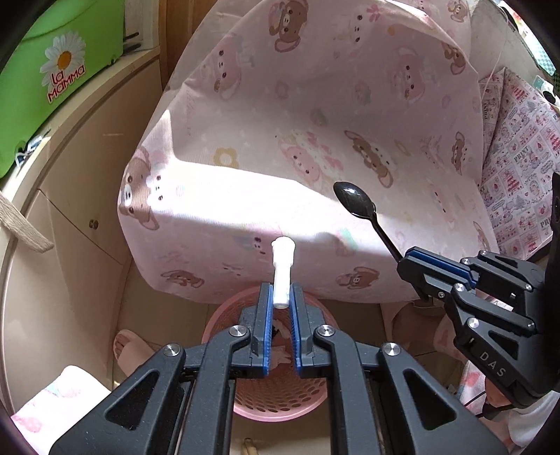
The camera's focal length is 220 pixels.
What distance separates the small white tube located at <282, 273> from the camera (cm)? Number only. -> 13.7
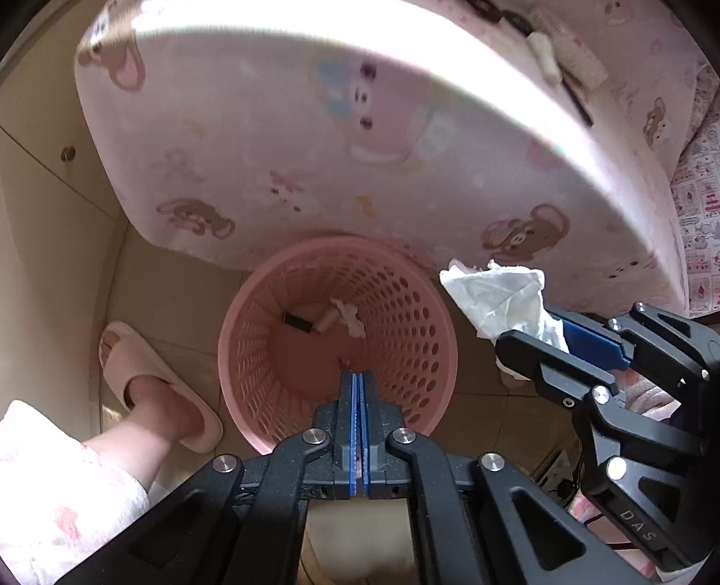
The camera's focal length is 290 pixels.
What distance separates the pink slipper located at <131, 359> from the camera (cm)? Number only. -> 32.7
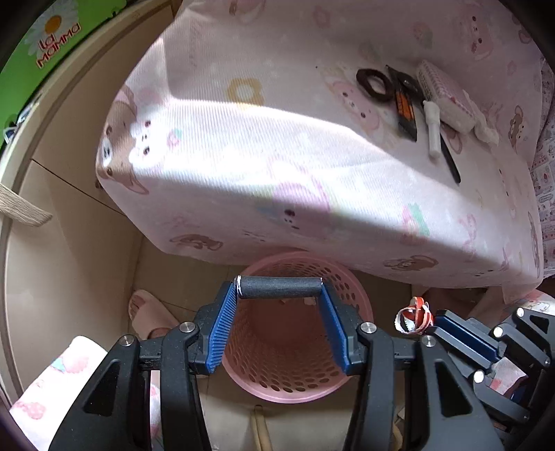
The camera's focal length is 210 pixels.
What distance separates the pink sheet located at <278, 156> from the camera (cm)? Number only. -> 10.8
